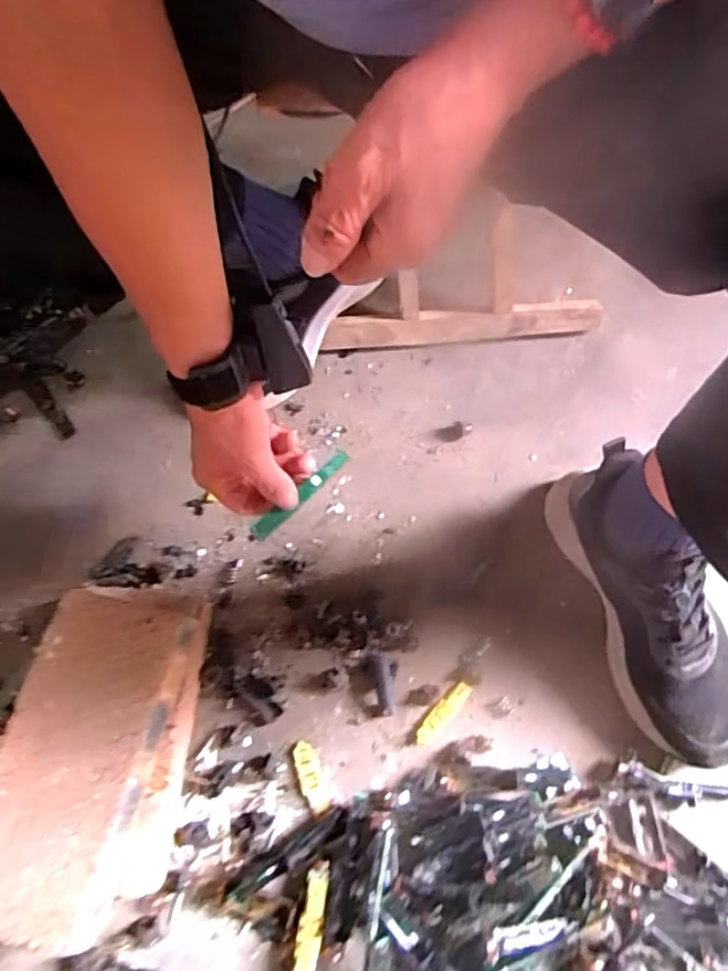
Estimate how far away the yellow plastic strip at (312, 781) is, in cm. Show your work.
Opposite edges: (301, 741), (319, 813)
Actual size ≈ 6.3 cm
Size in the image = √((319 − 301)² + (813 − 741)²) = 74 px
Focal length ≈ 640 px
Distance = focal length × actual size ÷ size in the image = 640 × 6.3 ÷ 74 = 54.5 cm
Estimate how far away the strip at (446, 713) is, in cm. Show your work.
Opposite edges: (466, 682), (418, 745)
Actual size ≈ 6.9 cm
Size in the image = √((466 − 418)² + (745 − 682)²) = 79 px
Distance = focal length × actual size ÷ size in the image = 640 × 6.9 ÷ 79 = 55.9 cm
